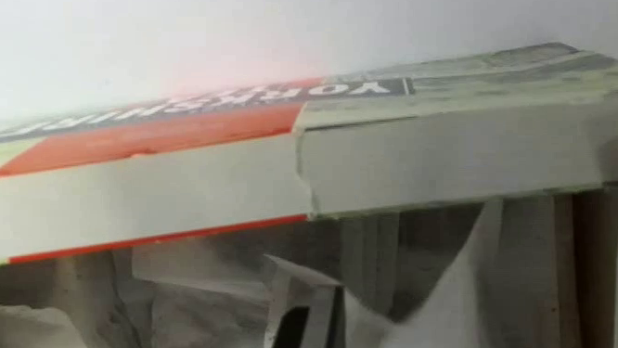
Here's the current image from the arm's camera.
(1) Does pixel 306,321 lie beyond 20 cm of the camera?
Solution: No.
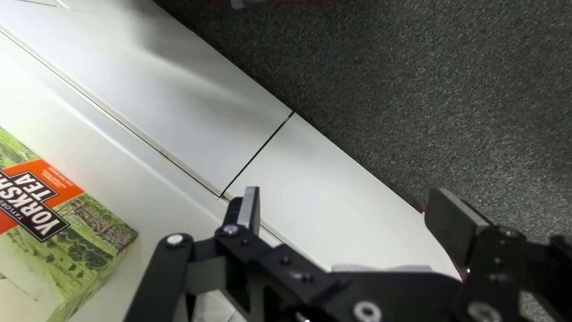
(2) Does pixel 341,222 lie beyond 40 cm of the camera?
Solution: Yes.
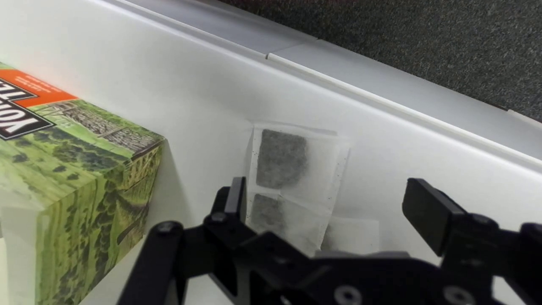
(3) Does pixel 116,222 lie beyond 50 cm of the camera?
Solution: No.
